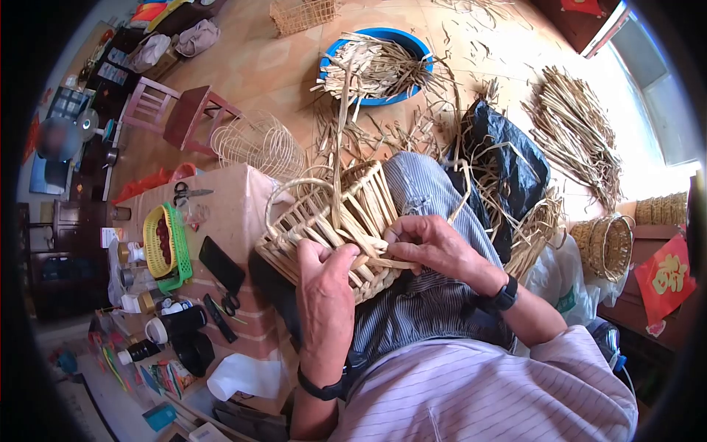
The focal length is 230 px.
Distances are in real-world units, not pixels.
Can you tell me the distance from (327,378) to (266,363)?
348mm

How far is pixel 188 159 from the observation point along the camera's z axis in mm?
1064

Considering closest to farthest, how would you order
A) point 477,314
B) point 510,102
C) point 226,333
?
point 477,314
point 226,333
point 510,102

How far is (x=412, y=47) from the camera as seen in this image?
2.387 feet

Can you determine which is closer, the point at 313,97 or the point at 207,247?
the point at 207,247

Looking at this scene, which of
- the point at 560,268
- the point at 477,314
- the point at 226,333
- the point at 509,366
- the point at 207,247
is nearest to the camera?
the point at 509,366

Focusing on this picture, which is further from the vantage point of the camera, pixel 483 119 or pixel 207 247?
pixel 483 119

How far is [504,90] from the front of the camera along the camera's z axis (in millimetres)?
738

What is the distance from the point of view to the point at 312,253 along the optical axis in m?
0.27

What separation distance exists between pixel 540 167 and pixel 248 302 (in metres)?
1.06

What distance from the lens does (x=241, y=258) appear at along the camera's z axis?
48.0 cm

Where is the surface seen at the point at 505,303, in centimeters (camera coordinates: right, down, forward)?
(21.3, 11.2, 26.4)

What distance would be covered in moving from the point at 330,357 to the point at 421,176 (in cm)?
31.7

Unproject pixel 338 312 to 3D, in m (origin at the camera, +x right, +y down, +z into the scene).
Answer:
(-0.024, 0.099, 0.245)

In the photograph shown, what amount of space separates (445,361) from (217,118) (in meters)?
1.22

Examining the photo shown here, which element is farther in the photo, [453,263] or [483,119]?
[483,119]

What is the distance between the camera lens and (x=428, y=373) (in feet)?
0.82

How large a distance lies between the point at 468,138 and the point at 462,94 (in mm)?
245

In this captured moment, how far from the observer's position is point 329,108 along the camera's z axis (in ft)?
2.96

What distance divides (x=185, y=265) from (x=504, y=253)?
1012 mm

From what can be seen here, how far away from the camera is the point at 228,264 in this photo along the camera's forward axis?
0.49 metres

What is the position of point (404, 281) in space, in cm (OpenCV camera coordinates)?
(8.2, 10.0, 39.5)

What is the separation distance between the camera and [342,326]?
245mm
